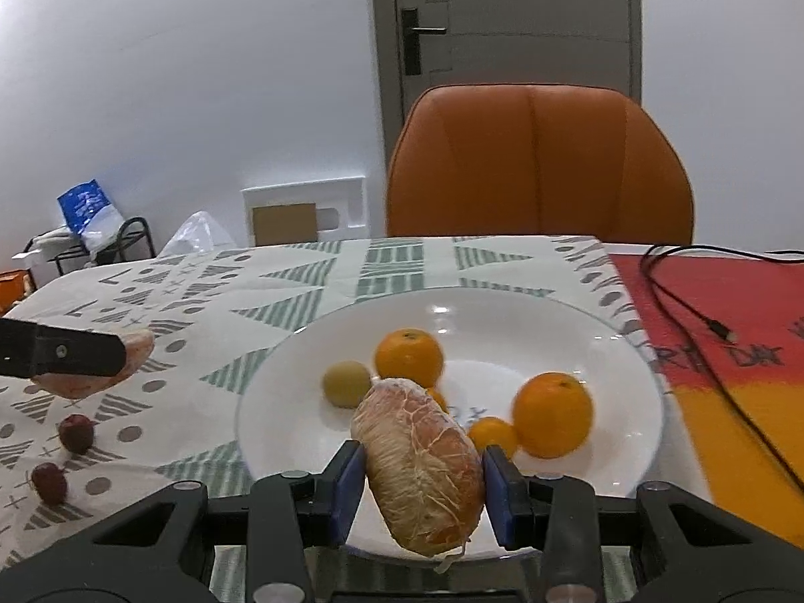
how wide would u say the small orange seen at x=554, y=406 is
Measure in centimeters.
3.8
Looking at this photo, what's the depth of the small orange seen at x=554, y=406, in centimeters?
22.0
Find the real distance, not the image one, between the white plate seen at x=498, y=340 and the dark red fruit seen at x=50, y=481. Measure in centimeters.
27.8
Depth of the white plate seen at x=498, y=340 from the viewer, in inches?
11.8
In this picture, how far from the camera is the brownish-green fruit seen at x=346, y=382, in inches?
10.5
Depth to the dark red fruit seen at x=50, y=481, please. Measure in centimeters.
20.8
